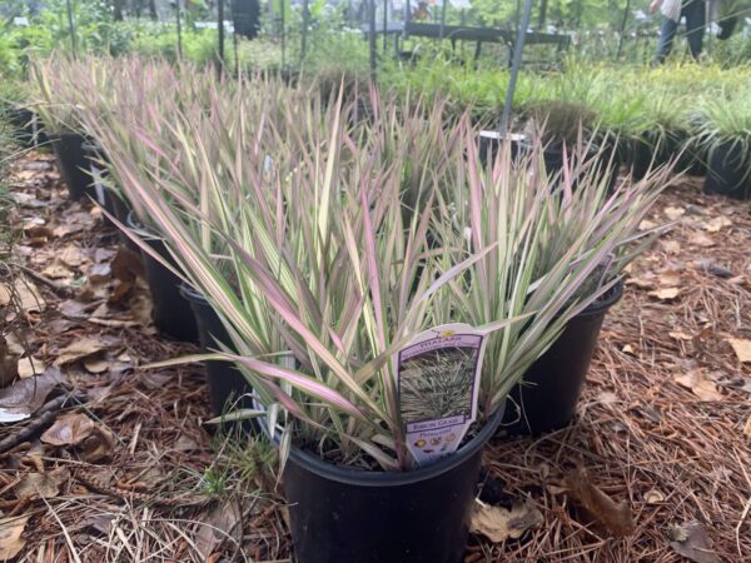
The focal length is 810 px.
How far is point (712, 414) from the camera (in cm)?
90.4
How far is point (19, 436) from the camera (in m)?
0.773
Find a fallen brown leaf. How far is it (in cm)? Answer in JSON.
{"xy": [505, 519], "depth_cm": 71.6}
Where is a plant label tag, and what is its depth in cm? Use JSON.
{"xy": [439, 388], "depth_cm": 55.2}
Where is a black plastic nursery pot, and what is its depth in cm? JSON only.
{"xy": [558, 374], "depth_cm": 81.2}
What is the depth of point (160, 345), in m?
0.972
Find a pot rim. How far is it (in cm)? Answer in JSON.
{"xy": [397, 476], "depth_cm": 56.6}
